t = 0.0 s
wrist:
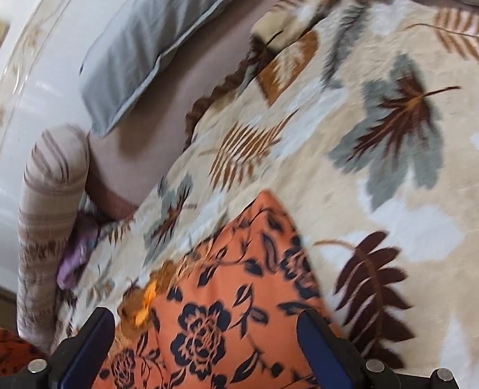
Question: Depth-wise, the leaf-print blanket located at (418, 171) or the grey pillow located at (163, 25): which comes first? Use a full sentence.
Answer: Measured from the camera, the closer of the leaf-print blanket located at (418, 171) and the grey pillow located at (163, 25) is the leaf-print blanket.

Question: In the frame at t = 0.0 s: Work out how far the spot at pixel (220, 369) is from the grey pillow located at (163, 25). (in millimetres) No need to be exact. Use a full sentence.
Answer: Going straight from the spot at pixel (220, 369) to the grey pillow located at (163, 25) covers 498 mm.

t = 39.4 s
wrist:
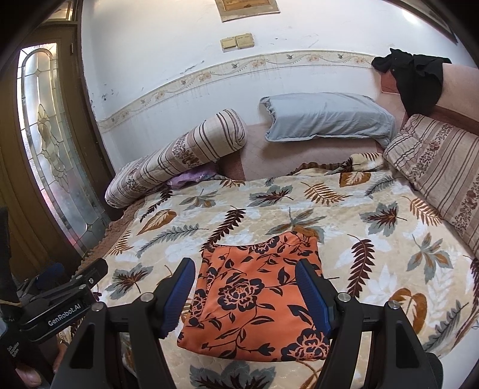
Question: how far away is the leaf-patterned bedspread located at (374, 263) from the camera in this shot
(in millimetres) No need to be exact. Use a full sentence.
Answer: Seen from the camera, the leaf-patterned bedspread located at (374, 263) lies at a depth of 313 mm.

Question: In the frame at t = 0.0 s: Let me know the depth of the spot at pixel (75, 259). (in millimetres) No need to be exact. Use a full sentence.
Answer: From where the picture was taken, the spot at pixel (75, 259) is about 578 mm away.

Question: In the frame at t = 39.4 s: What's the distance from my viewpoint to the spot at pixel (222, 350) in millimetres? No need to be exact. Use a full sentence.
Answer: Measured from the camera, the spot at pixel (222, 350) is 200 mm away.

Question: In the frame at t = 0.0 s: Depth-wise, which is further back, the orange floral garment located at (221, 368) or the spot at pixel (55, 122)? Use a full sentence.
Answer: Comparing how far the orange floral garment located at (221, 368) and the spot at pixel (55, 122) are from the camera, the farther is the spot at pixel (55, 122).

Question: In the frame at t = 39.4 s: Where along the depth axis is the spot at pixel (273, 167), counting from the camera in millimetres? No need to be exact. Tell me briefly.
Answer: The spot at pixel (273, 167) sits 736 mm from the camera.

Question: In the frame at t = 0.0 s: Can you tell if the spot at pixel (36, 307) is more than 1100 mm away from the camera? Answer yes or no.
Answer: no

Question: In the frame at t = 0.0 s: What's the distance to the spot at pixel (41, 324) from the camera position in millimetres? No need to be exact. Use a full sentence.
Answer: In camera coordinates, the spot at pixel (41, 324) has a depth of 602 mm.

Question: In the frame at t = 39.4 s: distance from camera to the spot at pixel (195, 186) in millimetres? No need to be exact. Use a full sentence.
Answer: The scene depth at the spot at pixel (195, 186) is 769 mm.

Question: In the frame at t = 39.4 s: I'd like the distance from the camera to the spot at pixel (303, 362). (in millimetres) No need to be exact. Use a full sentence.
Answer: Measured from the camera, the spot at pixel (303, 362) is 199 mm away.

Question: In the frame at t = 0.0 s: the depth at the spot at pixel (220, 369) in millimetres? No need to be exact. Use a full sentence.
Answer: The spot at pixel (220, 369) is at a depth of 190 mm.

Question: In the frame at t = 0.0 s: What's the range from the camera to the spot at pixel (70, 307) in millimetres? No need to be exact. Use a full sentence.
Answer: The range from the camera to the spot at pixel (70, 307) is 631 mm.

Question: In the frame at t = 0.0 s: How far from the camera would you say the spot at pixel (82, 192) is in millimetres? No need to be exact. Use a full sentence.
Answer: The scene depth at the spot at pixel (82, 192) is 520 mm.

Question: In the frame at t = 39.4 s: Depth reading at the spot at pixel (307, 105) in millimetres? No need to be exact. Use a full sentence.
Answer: The camera is separated from the spot at pixel (307, 105) by 617 mm.

